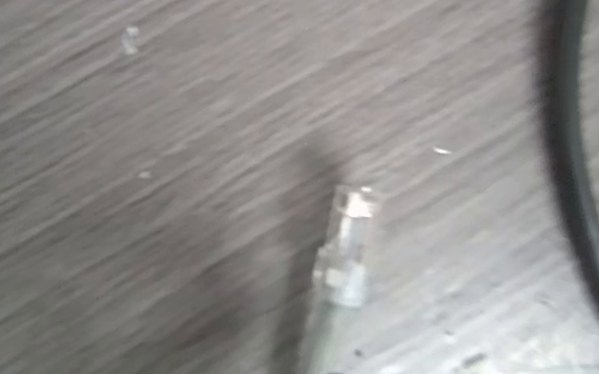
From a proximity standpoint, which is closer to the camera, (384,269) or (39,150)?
(39,150)

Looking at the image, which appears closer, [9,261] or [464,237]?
[9,261]

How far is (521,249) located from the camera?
133mm

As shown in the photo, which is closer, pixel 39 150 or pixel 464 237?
pixel 39 150

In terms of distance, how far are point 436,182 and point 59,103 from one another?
8.9 centimetres

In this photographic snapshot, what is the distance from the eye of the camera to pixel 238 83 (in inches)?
4.49

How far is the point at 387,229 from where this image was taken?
0.412 feet

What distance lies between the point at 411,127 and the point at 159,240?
0.063 meters

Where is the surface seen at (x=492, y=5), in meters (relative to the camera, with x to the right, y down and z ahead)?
(0.045, -0.041, 0.125)

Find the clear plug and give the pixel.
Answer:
(349, 248)

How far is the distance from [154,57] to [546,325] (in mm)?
111

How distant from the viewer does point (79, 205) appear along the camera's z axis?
109mm

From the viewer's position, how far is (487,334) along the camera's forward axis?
0.134 metres

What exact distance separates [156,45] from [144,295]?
5.3 cm

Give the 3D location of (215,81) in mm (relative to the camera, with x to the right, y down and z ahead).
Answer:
(-19, -23, 113)

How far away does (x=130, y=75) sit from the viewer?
0.109m

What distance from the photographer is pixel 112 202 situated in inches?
4.37

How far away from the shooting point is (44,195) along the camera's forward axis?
10.8cm
